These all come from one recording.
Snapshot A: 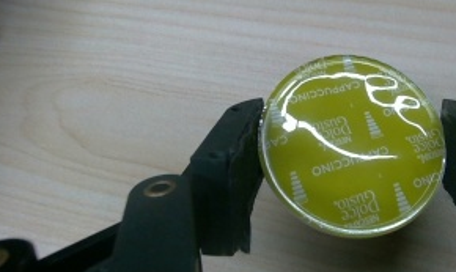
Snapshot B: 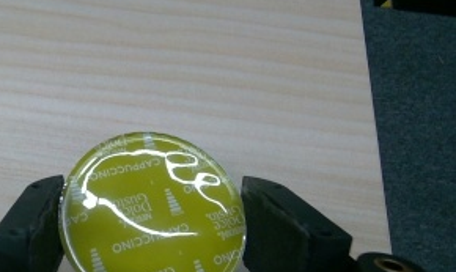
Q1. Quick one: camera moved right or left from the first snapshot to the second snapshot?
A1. right

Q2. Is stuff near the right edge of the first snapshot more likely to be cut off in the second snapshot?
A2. no

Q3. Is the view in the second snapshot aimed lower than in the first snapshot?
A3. no

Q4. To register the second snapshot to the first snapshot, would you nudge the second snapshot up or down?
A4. up

